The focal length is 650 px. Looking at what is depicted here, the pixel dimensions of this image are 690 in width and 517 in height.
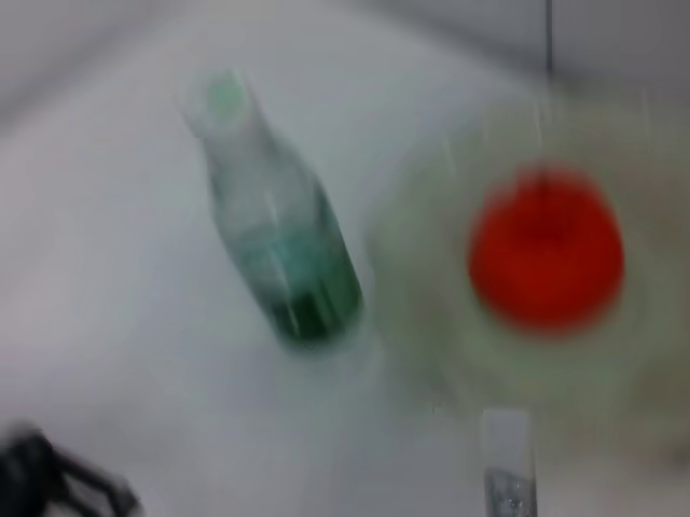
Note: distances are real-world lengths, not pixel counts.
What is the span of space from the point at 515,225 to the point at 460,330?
0.070 metres

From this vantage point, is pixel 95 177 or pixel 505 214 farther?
pixel 95 177

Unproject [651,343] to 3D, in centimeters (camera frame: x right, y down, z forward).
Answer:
(15.9, 4.4, 35.0)

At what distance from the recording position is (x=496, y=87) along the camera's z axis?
50.1cm

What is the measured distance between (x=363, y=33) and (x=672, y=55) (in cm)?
26.2

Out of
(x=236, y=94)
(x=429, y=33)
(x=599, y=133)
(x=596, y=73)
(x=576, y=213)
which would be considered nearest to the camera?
(x=236, y=94)

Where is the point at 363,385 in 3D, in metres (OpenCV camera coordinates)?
(0.007, 0.074, 0.385)

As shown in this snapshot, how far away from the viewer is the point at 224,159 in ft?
0.978

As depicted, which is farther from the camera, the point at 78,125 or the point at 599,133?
the point at 78,125

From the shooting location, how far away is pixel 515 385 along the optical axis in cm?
35.9

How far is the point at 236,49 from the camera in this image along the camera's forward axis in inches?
24.45

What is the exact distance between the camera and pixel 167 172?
0.544 m

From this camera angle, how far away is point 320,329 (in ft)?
1.251

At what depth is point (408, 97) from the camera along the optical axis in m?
0.523

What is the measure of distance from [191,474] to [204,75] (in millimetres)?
373

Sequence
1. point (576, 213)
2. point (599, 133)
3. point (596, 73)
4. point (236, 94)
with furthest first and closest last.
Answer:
point (596, 73) → point (599, 133) → point (576, 213) → point (236, 94)

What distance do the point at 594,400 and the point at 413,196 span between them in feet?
0.537

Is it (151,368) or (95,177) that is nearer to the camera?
(151,368)

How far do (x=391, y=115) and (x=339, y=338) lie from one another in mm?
203

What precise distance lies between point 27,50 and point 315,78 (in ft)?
1.121

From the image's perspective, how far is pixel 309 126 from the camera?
0.534 meters

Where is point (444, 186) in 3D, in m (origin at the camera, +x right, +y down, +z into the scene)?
(0.060, -0.048, 0.424)

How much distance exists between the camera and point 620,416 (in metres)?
0.336
